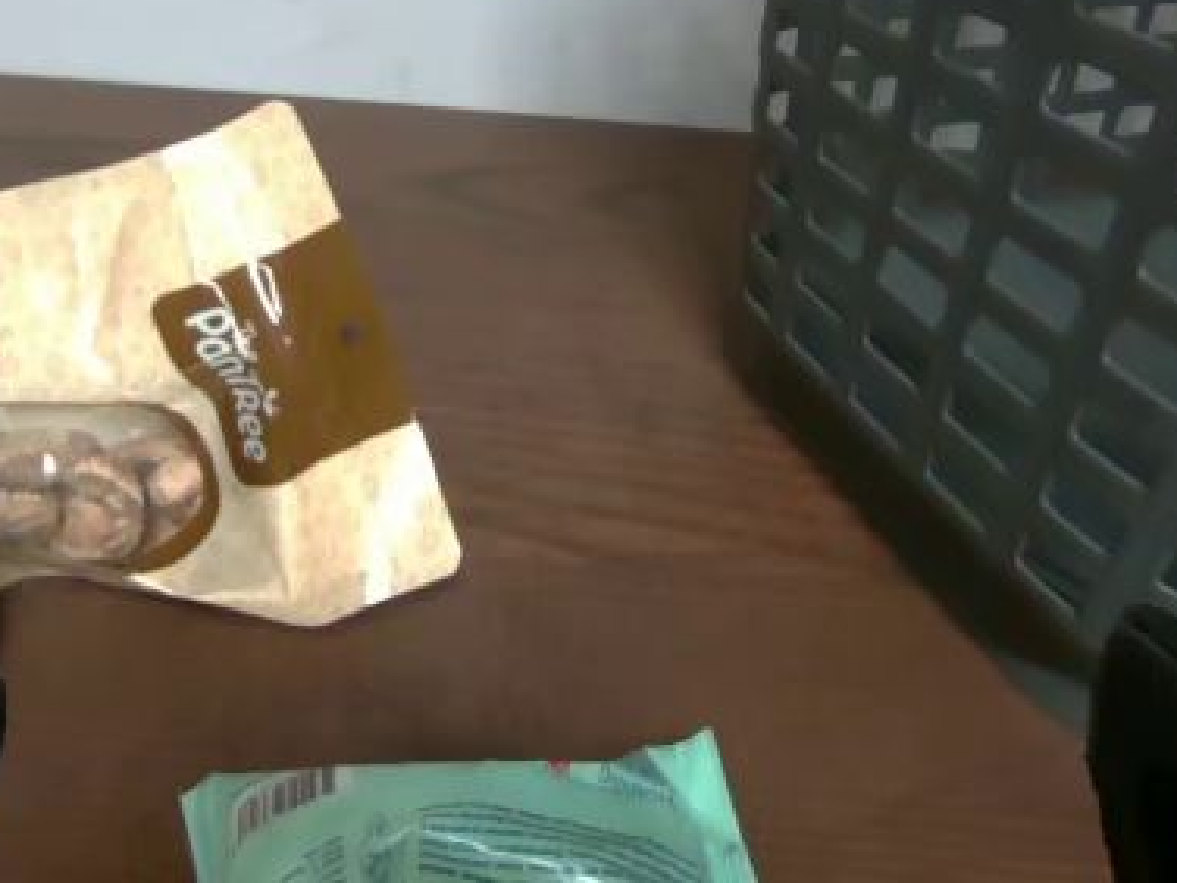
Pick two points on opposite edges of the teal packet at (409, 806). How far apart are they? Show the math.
Real size ~ 12.4 cm
Endpoints: (183, 806), (730, 806)
Size in pixels = 730 - 183 = 547 px
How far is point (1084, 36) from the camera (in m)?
0.22
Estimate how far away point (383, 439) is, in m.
0.29
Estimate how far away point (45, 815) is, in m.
0.24
